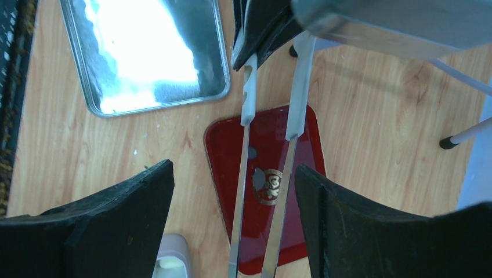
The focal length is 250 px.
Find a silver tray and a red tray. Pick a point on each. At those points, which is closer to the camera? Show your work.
Silver tray: at (147, 43), depth ≈ 32.4 cm
Red tray: at (268, 143), depth ≈ 36.9 cm
Comparison: 32.4 < 36.9
Answer: silver tray
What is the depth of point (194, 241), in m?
0.365
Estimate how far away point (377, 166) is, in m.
0.415
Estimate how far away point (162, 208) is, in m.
0.129
